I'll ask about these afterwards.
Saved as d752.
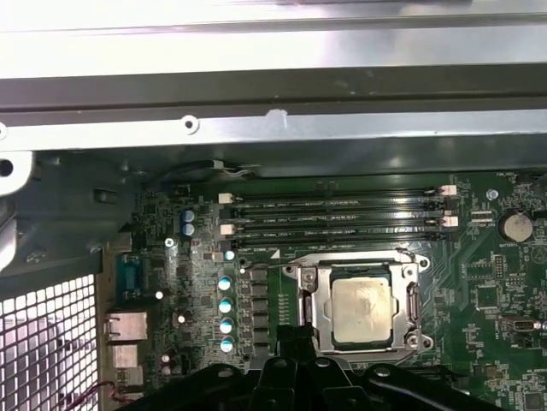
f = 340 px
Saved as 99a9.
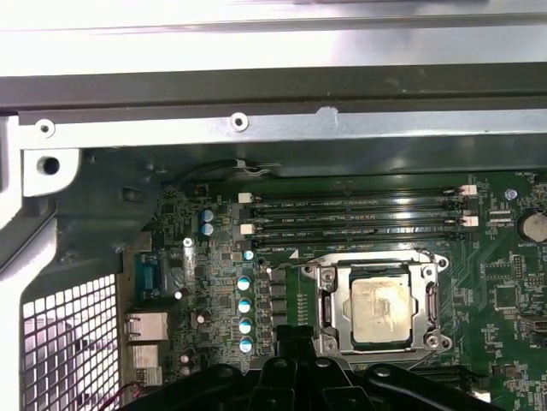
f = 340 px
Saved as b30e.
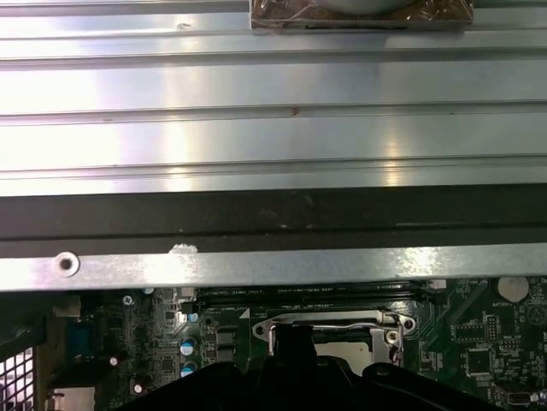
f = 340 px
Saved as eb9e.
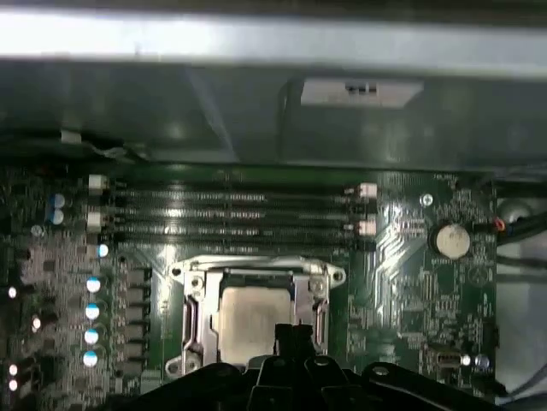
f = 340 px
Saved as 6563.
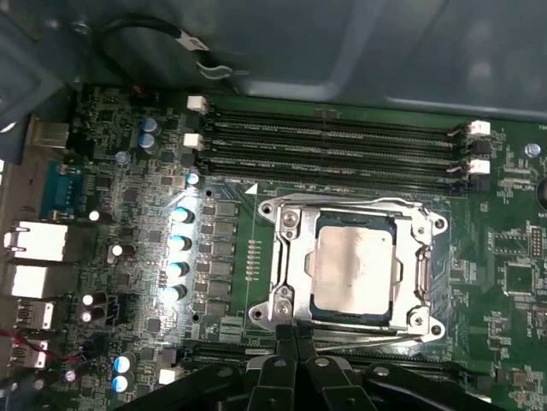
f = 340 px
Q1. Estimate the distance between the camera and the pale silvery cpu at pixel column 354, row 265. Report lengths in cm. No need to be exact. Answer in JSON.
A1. {"value_cm": 17}

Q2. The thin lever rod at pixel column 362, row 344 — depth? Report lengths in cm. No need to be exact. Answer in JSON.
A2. {"value_cm": 17}

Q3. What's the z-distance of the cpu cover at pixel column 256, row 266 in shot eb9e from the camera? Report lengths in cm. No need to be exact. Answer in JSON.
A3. {"value_cm": 20}

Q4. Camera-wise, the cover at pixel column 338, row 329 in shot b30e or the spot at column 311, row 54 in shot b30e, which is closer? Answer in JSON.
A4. {"value": "cover at pixel column 338, row 329 in shot b30e"}

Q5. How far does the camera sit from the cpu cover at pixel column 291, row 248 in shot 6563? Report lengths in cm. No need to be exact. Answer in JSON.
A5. {"value_cm": 18}

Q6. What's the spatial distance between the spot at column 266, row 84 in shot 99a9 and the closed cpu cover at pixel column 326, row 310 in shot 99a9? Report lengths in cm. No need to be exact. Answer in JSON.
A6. {"value_cm": 18}

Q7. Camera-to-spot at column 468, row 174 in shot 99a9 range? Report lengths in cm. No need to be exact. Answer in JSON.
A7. {"value_cm": 24}

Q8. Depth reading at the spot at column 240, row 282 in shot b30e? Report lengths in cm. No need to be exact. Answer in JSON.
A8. {"value_cm": 7}

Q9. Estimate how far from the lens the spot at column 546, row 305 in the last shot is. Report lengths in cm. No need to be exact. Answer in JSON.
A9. {"value_cm": 18}

